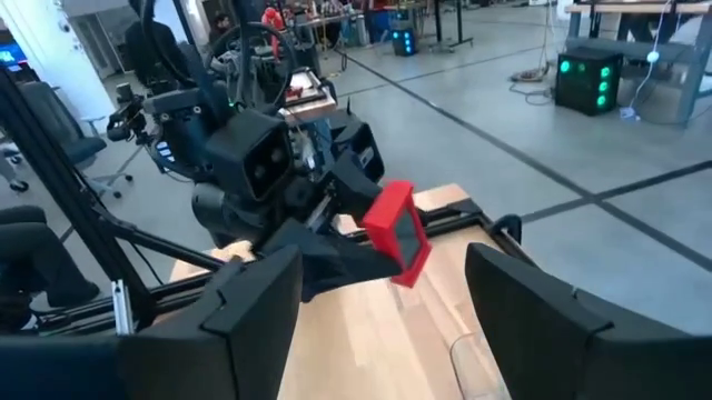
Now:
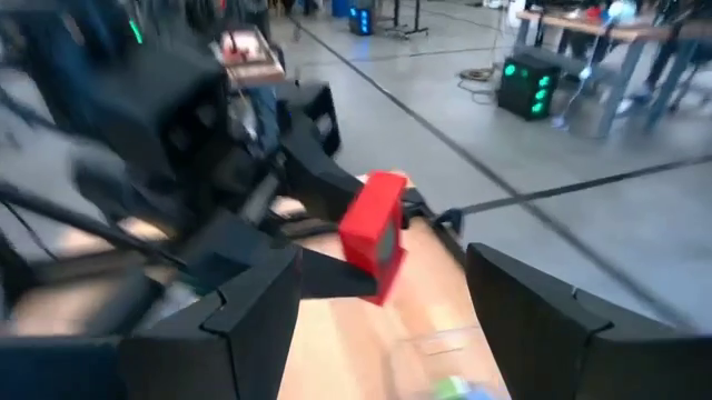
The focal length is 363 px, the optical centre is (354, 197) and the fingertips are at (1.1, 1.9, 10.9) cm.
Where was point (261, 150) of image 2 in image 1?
[320, 176]
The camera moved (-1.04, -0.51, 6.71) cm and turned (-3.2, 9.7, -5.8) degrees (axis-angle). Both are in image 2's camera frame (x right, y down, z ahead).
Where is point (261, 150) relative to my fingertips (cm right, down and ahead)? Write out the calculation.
In image 1: (320, 176)
Lens distortion: small
With the camera's turn undone = (320, 176) rotated by (3.2, -9.7, 5.8) degrees = (260, 148)
Parallax in y = 148 − 150 = -2 px, too small to triangulate
Depth by eye ≈ 20.9 cm
Right of the camera = (x − centre x) × depth / focal length = (261 − 354) × 20.9 / 363 = -5.4 cm
Down from the camera = (y − centre y) × depth / focal length = (150 − 197) × 20.9 / 363 = -2.7 cm
Offset = (right, down, depth) − fingertips = (-5.4, -2.7, 20.9) − (1.1, 1.9, 10.9) = (-6.5, -4.6, 10.0) cm
Between the fingers? no
